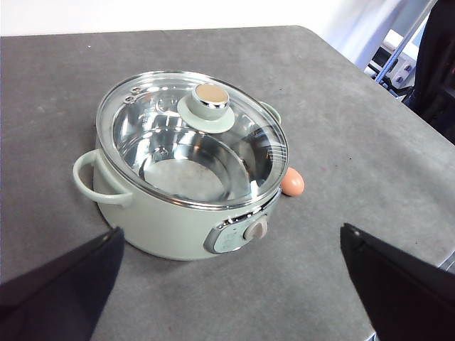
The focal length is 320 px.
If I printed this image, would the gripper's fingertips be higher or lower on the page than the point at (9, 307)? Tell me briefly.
The gripper's fingertips are higher in the image.
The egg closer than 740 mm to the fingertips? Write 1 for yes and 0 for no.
1
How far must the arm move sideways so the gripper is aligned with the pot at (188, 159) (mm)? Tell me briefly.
I'd say 72 mm left.
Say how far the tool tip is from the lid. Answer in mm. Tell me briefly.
383 mm away.
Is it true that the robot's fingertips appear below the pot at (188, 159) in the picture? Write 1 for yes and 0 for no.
1.
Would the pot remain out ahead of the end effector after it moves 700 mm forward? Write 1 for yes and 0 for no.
0
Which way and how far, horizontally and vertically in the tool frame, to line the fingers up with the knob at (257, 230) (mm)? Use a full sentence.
It's 28 mm right and 124 mm down in the gripper's frame.
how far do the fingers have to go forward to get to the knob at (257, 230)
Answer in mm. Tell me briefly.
212 mm in the pointing direction.
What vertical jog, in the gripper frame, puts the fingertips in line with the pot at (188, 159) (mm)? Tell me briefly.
Shift 95 mm down.
